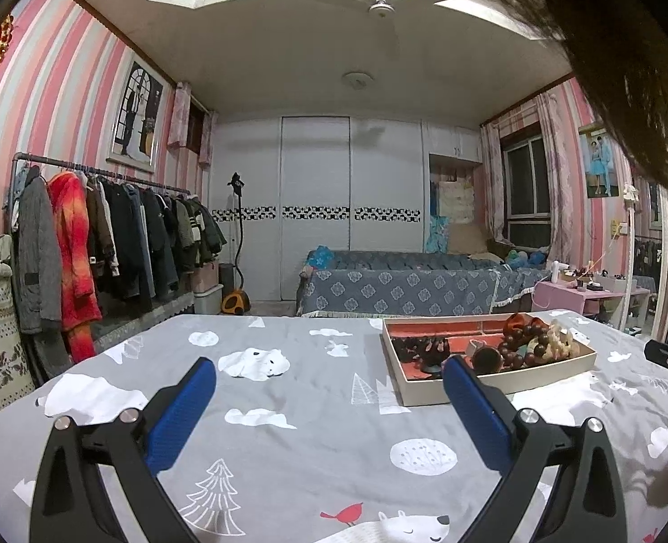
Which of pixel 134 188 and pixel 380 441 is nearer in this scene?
pixel 380 441

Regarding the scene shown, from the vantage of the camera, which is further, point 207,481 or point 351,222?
point 351,222

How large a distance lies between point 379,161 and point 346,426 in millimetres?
3683

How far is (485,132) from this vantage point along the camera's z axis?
3.136 m

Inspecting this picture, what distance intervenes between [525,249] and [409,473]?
3460 mm

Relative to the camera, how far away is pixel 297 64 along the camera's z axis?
2260 millimetres

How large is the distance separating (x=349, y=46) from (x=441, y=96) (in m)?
1.431

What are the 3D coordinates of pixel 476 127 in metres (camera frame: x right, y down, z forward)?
(2.163, -2.191, 3.379)

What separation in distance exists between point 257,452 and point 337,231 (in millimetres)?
3465

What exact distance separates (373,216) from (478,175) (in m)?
1.789

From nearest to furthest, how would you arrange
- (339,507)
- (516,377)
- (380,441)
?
(339,507) < (380,441) < (516,377)

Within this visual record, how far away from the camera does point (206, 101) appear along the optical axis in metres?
2.813

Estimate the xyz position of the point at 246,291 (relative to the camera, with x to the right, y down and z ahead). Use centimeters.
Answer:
(-118.5, 26.4, 360.1)

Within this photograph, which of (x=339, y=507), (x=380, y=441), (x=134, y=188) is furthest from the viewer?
(x=134, y=188)

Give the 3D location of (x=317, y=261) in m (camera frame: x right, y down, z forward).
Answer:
(-0.170, -0.103, 2.882)

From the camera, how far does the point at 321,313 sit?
1.618 meters

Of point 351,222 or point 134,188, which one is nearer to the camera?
point 134,188

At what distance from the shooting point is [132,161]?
1.790 meters

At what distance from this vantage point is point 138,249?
1.367m

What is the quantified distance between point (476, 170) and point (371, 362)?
4.160 metres

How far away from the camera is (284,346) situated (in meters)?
0.460

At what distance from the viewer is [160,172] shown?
2308mm

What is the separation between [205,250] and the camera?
239.5cm
